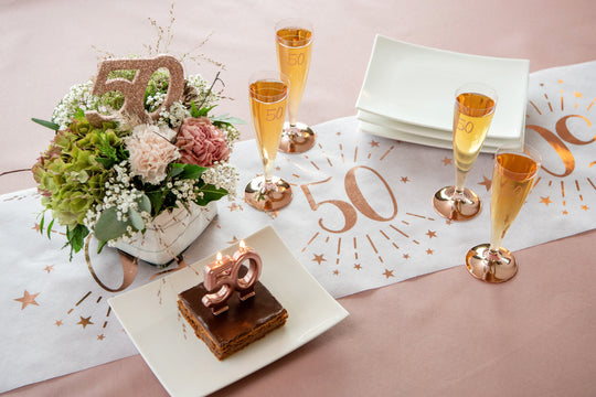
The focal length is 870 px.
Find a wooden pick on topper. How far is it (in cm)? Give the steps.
Position in the image: (136, 86)
Edges: (85, 111), (183, 72)
Apparent span = √((183 − 85)² + (111 − 72)²) = 105 px
Actual span ≈ 11.0 cm
Distance = focal length × actual span ÷ apparent span = 870 × 11.0 ÷ 105 = 91.1 cm
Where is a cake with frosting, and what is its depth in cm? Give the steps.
Position in the image: (231, 304)
Edges: (209, 347), (257, 255)
Apparent span = √((257 − 209)² + (347 − 255)²) = 104 px
Actual span ≈ 10.5 cm
Distance = focal length × actual span ÷ apparent span = 870 × 10.5 ÷ 104 = 87.8 cm
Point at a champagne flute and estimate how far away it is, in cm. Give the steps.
Position in the image: (504, 212)
Edges: (486, 280), (524, 146)
Apparent span = √((524 − 486)² + (280 − 146)²) = 139 px
Actual span ≈ 14.6 cm
Distance = focal length × actual span ÷ apparent span = 870 × 14.6 ÷ 139 = 91.4 cm
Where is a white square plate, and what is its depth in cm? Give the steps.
Position in the image: (436, 86)
Edges: (365, 77), (527, 95)
Apparent span = √((527 − 365)² + (95 − 77)²) = 163 px
Actual span ≈ 21.2 cm
Distance = focal length × actual span ÷ apparent span = 870 × 21.2 ÷ 163 = 113.2 cm
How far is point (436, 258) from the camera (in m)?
0.969
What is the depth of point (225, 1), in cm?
136.0
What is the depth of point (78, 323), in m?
0.904
